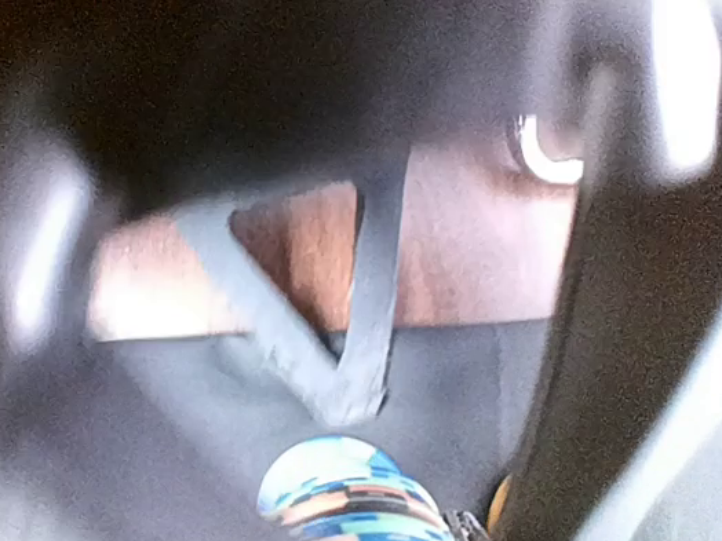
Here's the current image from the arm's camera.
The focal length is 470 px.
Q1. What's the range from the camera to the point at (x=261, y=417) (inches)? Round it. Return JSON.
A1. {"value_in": 5}

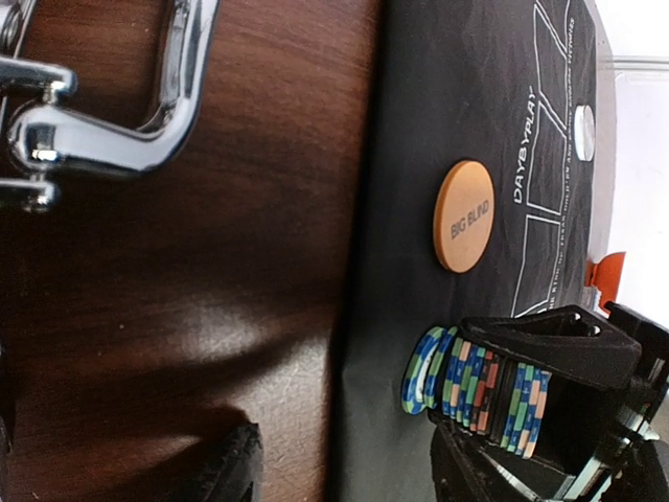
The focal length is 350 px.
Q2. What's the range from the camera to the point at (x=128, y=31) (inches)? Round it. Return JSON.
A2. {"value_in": 2}

